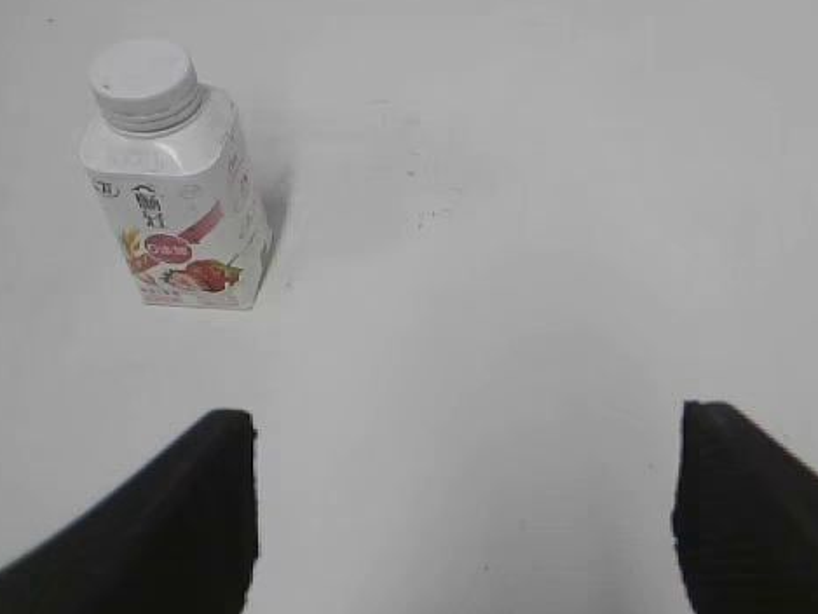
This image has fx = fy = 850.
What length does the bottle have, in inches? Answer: 5.0 in
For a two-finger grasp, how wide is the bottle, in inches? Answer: 2.5 in
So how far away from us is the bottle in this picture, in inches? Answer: 14.0 in
